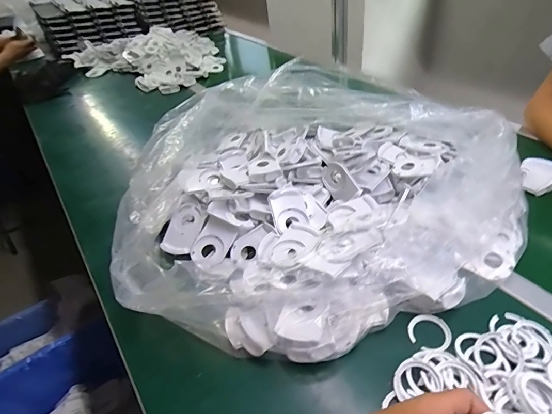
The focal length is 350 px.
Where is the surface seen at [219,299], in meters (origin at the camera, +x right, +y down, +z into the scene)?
(-0.064, 0.107, 0.416)

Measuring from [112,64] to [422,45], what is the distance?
1443 millimetres

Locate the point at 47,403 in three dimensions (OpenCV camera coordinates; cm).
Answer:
(-51.2, 44.7, 85.5)

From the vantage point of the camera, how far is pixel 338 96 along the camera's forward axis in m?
0.75

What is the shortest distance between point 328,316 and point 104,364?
2.266 ft

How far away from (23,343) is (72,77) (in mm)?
962

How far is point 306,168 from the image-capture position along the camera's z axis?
65.0 cm

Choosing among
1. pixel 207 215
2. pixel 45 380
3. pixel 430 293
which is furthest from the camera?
pixel 45 380

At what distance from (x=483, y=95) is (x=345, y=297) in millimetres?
1764

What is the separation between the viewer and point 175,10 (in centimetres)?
170.3

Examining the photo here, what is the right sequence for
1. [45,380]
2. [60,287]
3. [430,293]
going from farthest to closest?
1. [60,287]
2. [45,380]
3. [430,293]

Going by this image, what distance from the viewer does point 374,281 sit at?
0.41m

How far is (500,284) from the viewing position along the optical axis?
458mm

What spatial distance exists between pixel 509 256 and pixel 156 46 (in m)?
1.36

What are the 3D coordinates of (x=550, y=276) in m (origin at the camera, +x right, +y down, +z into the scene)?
(0.779, 0.197, 0.920)

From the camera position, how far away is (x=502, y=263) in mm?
463

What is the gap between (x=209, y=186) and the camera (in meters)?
0.66

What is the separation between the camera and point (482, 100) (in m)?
1.71

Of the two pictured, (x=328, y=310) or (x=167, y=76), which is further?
(x=167, y=76)

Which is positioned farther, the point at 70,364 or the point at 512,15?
the point at 512,15

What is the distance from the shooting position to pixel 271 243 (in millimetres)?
530

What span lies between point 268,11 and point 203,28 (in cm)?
43.2
